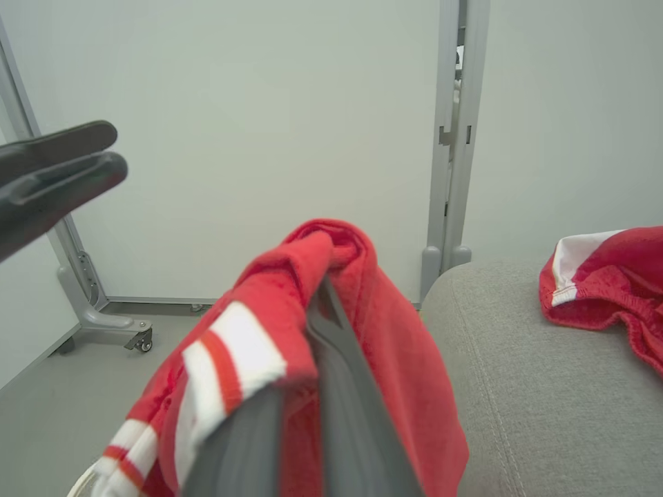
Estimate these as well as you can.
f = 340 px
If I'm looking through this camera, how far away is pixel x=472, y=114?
69.2 cm.
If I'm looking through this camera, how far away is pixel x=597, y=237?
36.6 cm.
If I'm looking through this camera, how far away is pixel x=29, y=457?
59.5 cm.
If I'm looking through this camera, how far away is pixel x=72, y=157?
13.1 cm.
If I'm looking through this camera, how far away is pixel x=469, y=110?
69.0 cm.
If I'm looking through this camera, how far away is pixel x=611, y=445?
25.1 cm.
